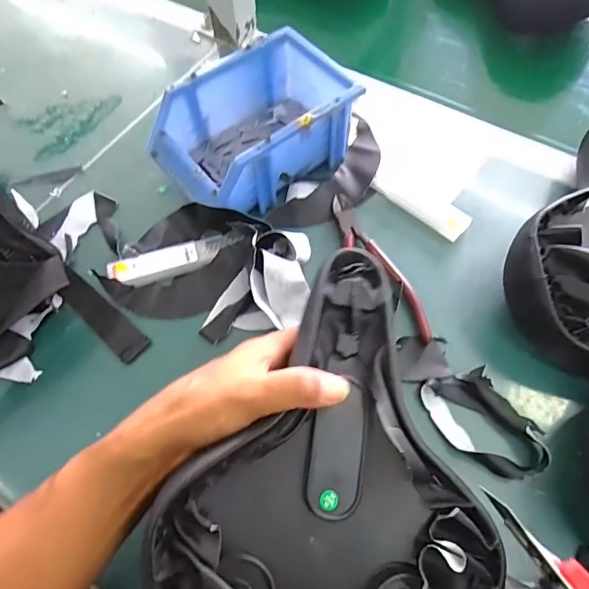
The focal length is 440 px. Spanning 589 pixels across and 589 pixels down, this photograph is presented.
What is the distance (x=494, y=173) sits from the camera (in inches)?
17.33

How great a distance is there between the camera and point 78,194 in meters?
0.44

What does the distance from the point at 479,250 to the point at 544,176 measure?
0.369 ft

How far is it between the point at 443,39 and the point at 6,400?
712mm

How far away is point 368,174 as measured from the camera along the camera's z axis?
16.86 inches

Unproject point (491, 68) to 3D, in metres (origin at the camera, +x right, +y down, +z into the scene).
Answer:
(0.269, -0.308, 0.597)

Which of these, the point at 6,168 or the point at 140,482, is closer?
the point at 140,482

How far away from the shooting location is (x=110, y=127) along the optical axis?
0.49 meters

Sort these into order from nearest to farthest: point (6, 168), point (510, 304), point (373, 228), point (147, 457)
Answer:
point (147, 457), point (510, 304), point (373, 228), point (6, 168)

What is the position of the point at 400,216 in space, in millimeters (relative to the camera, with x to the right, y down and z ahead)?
(100, -73, 414)

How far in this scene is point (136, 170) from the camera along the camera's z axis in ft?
1.51

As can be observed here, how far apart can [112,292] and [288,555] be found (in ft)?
0.83

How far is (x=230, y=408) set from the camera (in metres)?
0.23

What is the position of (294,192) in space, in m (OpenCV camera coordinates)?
(0.000, -0.097, 0.416)

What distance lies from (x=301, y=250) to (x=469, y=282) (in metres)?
0.15

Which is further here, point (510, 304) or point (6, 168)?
point (6, 168)

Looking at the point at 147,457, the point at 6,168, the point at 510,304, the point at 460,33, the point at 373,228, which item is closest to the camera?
the point at 147,457

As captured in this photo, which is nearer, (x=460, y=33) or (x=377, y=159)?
(x=377, y=159)

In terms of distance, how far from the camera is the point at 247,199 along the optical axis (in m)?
0.40

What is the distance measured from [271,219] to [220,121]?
0.13 meters

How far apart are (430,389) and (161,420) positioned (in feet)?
0.67

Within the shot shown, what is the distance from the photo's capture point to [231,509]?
0.24m

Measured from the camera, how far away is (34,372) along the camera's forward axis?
35.5 centimetres
